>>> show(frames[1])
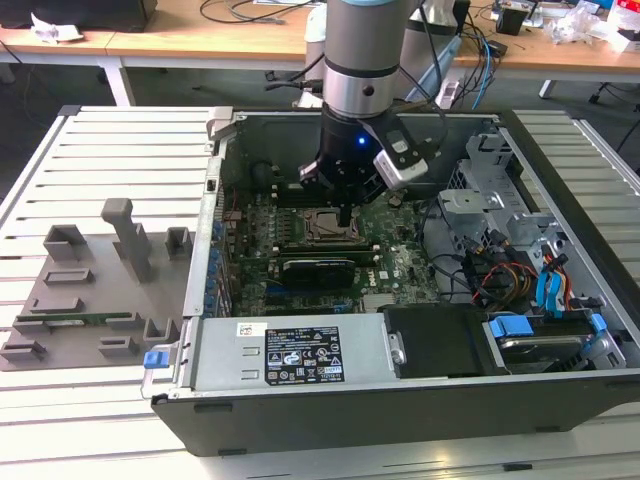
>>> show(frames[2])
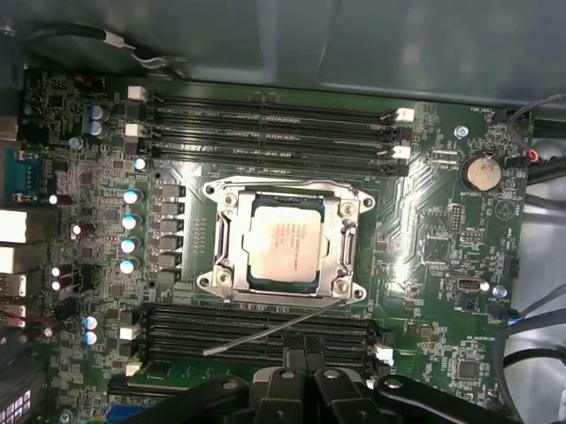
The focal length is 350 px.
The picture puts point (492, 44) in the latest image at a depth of 137 mm.
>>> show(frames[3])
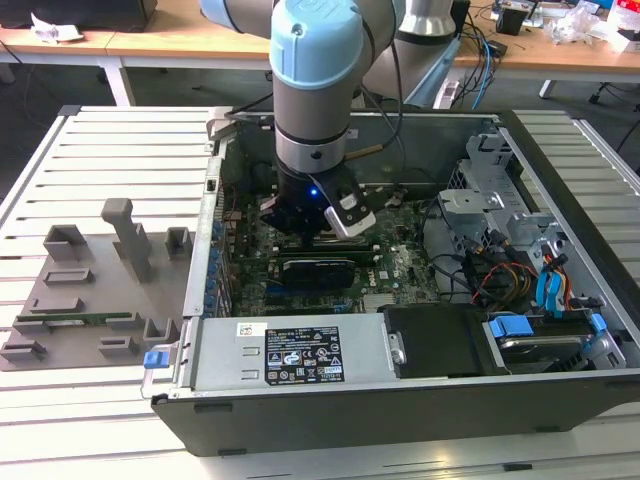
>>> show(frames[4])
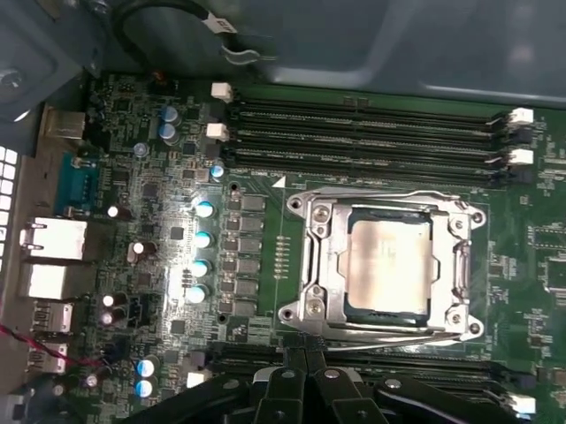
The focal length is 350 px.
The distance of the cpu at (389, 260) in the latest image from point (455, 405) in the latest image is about 82 mm.
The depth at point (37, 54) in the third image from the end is 165 mm.
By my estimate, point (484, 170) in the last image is 184 mm from the camera.
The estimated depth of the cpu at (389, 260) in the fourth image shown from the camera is 173 mm.
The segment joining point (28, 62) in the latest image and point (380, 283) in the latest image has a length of 169 mm.
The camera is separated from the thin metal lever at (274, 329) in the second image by 214 mm.
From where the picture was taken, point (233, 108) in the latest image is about 174 mm away.
